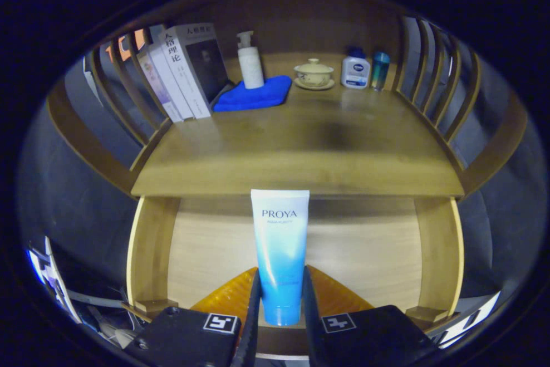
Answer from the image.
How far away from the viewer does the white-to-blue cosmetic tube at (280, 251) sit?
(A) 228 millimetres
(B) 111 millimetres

B

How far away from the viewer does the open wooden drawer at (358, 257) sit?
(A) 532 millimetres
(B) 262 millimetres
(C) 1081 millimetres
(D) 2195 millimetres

B

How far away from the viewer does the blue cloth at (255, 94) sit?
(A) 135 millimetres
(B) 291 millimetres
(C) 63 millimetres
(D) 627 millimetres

B

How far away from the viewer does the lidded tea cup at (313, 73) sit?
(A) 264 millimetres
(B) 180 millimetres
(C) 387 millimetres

A

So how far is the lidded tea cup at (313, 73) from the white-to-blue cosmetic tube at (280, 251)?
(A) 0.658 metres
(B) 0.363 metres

B

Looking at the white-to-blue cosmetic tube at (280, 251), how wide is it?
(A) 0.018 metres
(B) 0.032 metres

B

